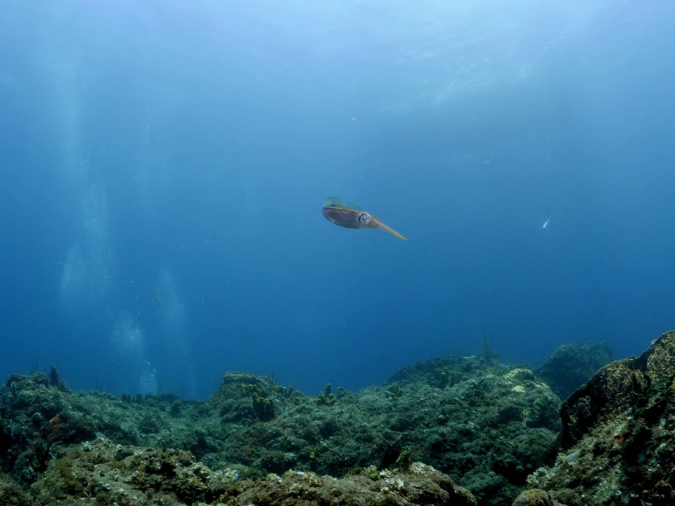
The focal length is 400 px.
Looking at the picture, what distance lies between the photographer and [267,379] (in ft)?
58.8

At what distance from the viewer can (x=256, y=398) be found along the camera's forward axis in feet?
38.2

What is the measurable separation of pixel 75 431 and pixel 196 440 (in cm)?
247

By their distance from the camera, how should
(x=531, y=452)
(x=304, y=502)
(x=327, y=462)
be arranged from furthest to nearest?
(x=327, y=462) → (x=531, y=452) → (x=304, y=502)

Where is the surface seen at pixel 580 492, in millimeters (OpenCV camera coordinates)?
(2468, 2425, 3891)

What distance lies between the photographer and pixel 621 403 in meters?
5.42

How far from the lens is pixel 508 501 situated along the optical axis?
17.8 ft

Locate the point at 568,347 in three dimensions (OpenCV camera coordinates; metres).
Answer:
(12.52, 5.11, 20.79)

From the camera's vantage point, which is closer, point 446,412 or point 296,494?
point 296,494

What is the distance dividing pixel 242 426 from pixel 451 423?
5.79 m

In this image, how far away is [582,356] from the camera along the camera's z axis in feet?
64.7

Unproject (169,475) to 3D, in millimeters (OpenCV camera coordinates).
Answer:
(-1591, 2125, 3929)

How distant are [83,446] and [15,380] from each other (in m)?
11.8

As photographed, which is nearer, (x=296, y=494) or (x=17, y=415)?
(x=296, y=494)

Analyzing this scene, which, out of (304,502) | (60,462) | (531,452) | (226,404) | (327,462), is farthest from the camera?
(226,404)

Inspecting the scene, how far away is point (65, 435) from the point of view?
28.3 ft

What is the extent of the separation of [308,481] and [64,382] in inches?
656

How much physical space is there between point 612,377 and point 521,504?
4.51m

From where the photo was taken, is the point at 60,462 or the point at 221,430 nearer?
the point at 60,462

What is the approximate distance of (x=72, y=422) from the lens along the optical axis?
888 cm

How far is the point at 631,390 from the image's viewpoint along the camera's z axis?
5.48 meters

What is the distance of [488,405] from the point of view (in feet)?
28.8

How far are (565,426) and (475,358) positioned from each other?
1565 centimetres
